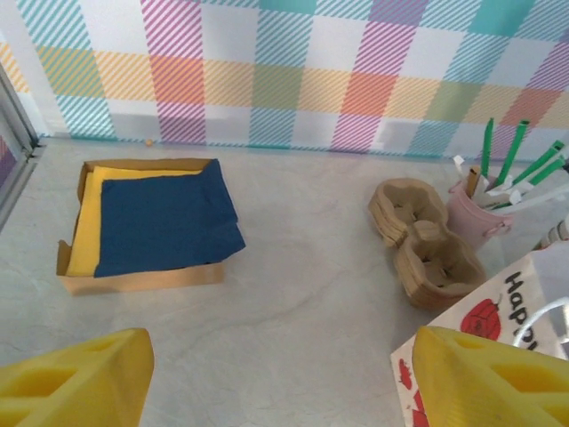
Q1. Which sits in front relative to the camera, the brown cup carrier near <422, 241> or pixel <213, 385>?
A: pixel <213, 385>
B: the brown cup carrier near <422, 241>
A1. A

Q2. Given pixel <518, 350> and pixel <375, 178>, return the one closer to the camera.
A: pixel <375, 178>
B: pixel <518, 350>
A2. B

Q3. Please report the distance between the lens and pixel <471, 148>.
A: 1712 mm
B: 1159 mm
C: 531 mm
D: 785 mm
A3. D

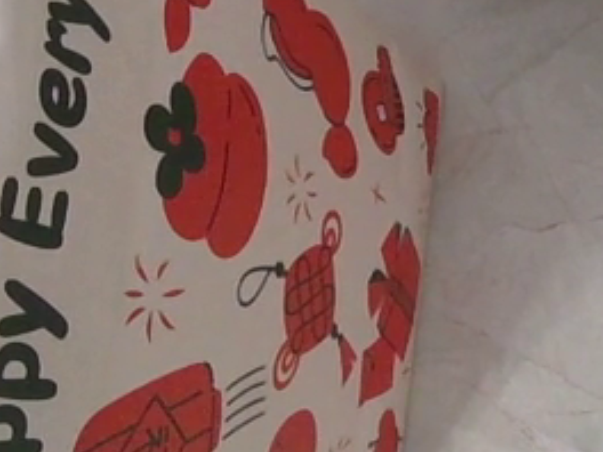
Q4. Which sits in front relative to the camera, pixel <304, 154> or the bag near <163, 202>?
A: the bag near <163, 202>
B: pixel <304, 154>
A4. A

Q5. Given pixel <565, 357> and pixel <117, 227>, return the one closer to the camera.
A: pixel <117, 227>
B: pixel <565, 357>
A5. A

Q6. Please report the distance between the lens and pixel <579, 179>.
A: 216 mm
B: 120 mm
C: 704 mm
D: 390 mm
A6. D

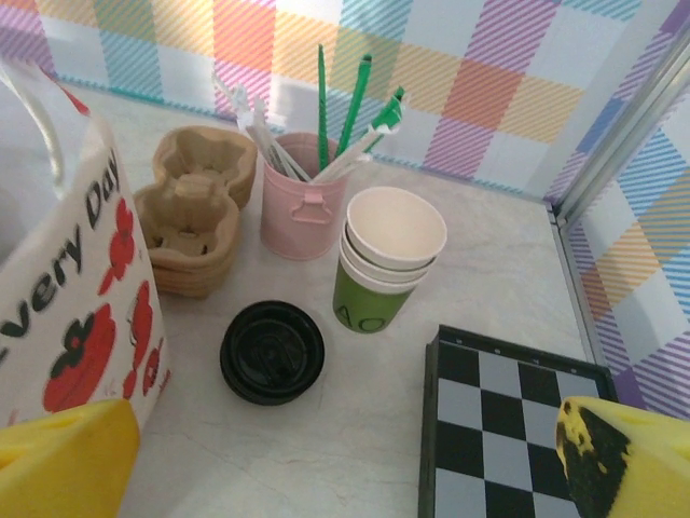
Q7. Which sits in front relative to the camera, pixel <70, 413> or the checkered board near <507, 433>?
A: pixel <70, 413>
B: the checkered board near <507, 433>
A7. A

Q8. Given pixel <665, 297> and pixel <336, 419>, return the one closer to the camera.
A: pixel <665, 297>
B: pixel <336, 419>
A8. B

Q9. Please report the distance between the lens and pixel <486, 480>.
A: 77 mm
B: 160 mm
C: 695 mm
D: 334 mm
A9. D

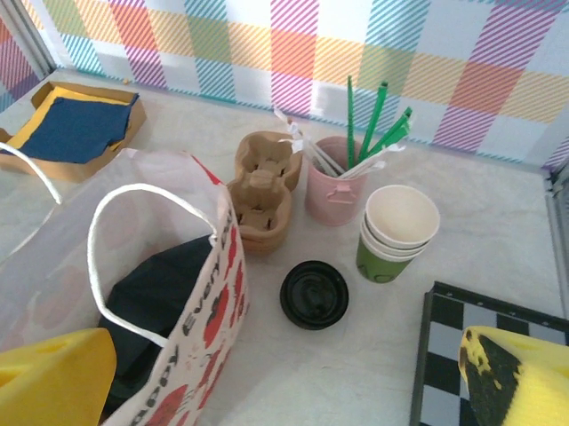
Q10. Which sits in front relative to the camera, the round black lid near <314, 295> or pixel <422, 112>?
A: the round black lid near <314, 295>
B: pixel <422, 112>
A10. A

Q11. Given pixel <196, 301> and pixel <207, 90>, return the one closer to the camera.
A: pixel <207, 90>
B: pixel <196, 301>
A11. B

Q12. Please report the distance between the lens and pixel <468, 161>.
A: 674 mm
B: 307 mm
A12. A

